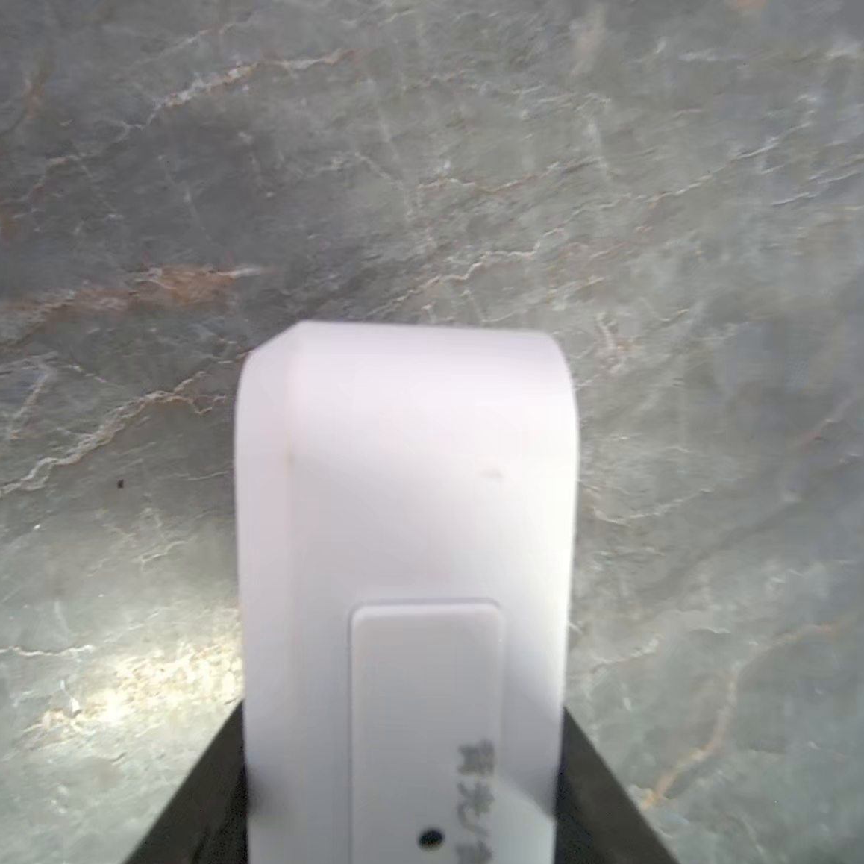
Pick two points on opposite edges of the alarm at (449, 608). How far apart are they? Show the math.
Physical size ≈ 3.9 cm
Edge pixels: (240, 608), (569, 608)
Size in pixels = 569 - 240 = 329 px
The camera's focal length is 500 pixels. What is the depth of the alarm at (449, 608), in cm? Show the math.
Depth = focal length · physical size / size in pixels = 500 · 3.9 / 329 = 5.9 cm
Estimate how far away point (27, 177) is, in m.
0.140
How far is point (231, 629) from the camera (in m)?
0.167
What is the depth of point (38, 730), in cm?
15.4
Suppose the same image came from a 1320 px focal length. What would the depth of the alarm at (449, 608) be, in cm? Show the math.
Depth = focal length · physical size / size in pixels = 1320 · 3.9 / 329 = 15.6 cm
